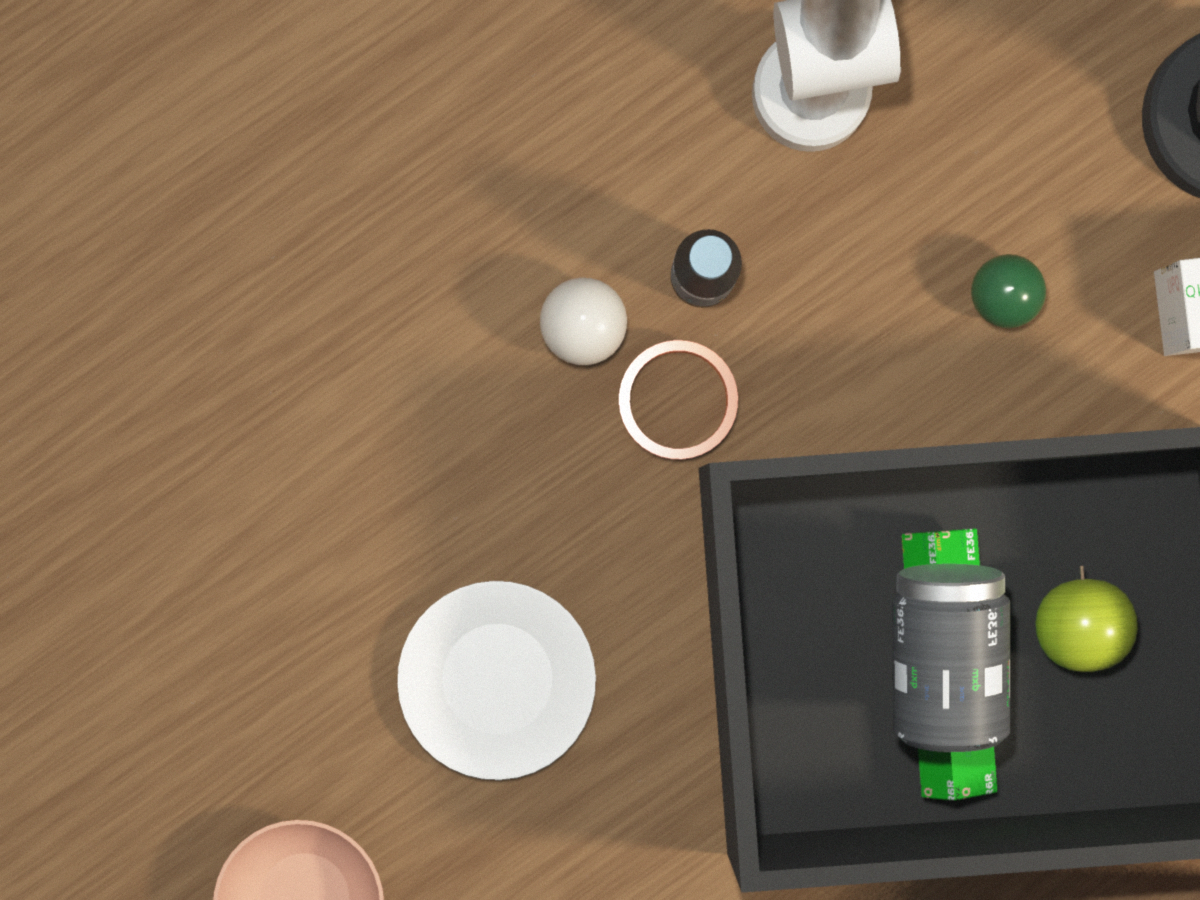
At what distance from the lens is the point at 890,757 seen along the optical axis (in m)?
1.69

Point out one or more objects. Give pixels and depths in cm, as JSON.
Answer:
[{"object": "ball", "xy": [1008, 291], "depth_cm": 164.6}, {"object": "plate", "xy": [496, 680], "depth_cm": 169.0}]

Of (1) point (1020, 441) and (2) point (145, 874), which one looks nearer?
(1) point (1020, 441)

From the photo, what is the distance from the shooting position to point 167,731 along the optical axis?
1693 mm

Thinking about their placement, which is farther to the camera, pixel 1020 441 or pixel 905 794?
pixel 905 794

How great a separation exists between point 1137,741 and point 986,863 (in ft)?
0.76

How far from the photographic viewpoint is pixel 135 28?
170.8 centimetres

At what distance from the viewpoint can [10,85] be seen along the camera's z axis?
170.7 centimetres

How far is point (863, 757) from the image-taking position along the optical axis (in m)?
1.69

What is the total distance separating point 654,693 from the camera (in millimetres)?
1694

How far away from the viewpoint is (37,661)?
5.559 feet

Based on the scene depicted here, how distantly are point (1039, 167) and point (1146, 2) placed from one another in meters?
0.15

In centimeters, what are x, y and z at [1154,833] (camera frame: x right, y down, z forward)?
(39.6, 27.4, 156.0)

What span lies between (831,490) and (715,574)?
17.9 cm

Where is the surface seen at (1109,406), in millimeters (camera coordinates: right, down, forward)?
(397, -34, 1700)

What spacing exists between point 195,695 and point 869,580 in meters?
0.53

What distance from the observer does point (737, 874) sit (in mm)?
1556
